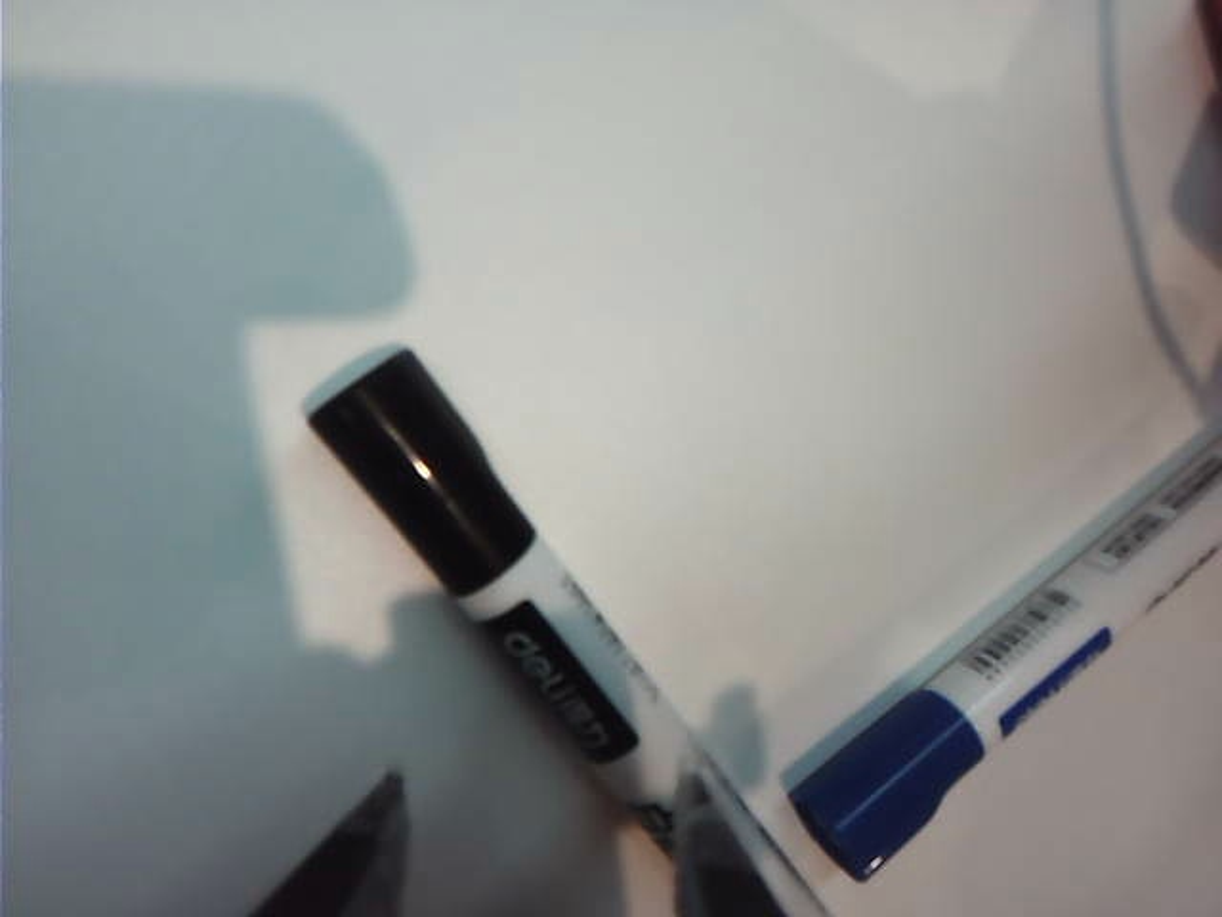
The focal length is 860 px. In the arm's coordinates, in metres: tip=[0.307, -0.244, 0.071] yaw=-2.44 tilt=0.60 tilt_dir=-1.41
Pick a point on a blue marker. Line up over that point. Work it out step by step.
Blue marker: at (881, 788)
Going straight down, the gripper lands at: (484, 715)
Gap right in the picture ≈ 0.064 m
Gap up in the picture ≈ -0.015 m
Picture right, in the arm's axes = (cos(yaw), sin(yaw)) = (cos(-2.44), sin(-2.44)) = (-0.764, -0.645)
Picture up, in the arm's axes = (-sin(yaw), cos(yaw)) = (0.645, -0.764)
Move = gap right × picture right + gap up × picture up = 0.064 × (-0.764, -0.645) + (-0.015) × (0.645, -0.764) = (-0.059, -0.030) m
Goal = tip + move = (0.307, -0.244) + (-0.059, -0.030) = (0.248, -0.274) m
Length of the move = √((-0.059)² + (-0.030)²) = 0.066 m
Lined up already (within 0.02 m)? 0.066 ≥ 0.02, so no
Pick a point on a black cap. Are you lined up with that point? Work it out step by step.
Black cap: at (392, 425)
Going straight down, the gripper lands at: (484, 715)
Gap right in the picture ≈ -0.016 m
Gap up in the picture ≈ 0.042 m
Picture right, in the arm's axes = (cos(yaw), sin(yaw)) = (cos(-2.44), sin(-2.44)) = (-0.764, -0.645)
Picture up, in the arm's axes = (-sin(yaw), cos(yaw)) = (0.645, -0.764)
Move = gap right × picture right + gap up × picture up = -0.016 × (-0.764, -0.645) + 0.042 × (0.645, -0.764) = (0.039, -0.022) m
Goal = tip + move = (0.307, -0.244) + (0.039, -0.022) = (0.346, -0.266) m
Length of the move = √(0.039² + (-0.022)²) = 0.045 m
Lined up (within 0.02 m)? 0.045 ≥ 0.02, so no
